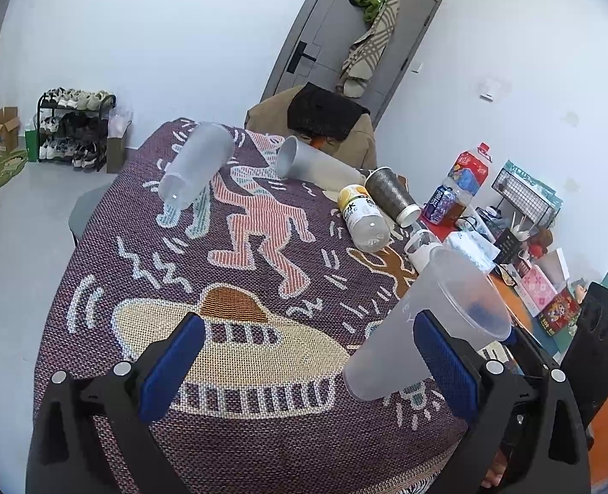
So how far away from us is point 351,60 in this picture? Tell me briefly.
1405 mm or so.
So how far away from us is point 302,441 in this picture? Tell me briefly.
176 mm or so.
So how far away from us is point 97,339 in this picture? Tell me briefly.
155 mm or so.
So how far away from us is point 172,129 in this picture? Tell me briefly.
444 mm or so.
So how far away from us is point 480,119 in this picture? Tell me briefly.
1010 mm or so.
